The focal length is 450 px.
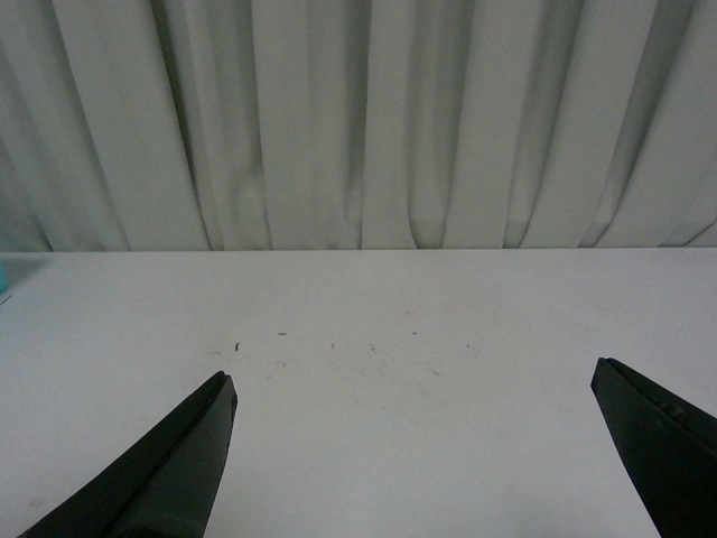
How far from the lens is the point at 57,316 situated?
0.58 metres

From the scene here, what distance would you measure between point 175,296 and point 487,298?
433 millimetres

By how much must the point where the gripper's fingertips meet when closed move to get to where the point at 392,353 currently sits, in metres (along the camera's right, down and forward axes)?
(0.030, 0.067, 0.403)

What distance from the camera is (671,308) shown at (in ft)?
1.95

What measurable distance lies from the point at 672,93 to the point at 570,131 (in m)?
0.12

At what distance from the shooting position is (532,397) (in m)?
0.45

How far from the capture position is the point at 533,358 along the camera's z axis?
1.633 ft

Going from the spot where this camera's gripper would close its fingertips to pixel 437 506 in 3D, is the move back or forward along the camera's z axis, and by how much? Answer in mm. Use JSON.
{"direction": "forward", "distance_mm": 244}

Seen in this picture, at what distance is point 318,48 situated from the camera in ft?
1.70

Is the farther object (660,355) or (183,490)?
(660,355)

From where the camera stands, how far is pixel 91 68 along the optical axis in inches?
20.32

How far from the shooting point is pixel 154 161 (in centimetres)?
58.7

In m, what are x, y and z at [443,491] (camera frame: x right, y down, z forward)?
(0.068, 0.174, 0.356)

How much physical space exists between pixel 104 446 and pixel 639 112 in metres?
0.71

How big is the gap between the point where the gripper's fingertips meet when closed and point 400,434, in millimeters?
331

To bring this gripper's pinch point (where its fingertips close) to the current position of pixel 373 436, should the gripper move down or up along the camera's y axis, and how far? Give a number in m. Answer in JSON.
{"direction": "down", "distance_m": 0.124}

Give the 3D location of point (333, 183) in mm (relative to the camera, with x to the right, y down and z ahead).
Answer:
(-35, -124, 607)

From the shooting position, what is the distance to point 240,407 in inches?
17.09

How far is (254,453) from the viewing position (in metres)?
0.39

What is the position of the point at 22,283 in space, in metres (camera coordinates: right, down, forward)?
(-0.501, 0.013, 0.659)

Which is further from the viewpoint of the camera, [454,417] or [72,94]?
[72,94]

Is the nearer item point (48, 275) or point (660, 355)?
point (660, 355)

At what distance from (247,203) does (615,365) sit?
23.41 inches

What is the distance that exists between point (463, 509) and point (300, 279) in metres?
0.40

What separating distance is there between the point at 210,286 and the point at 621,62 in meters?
0.60

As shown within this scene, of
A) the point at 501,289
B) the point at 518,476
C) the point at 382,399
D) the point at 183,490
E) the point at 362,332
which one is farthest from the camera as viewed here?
the point at 501,289

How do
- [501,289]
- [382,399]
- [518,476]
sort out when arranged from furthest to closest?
[501,289] > [382,399] > [518,476]
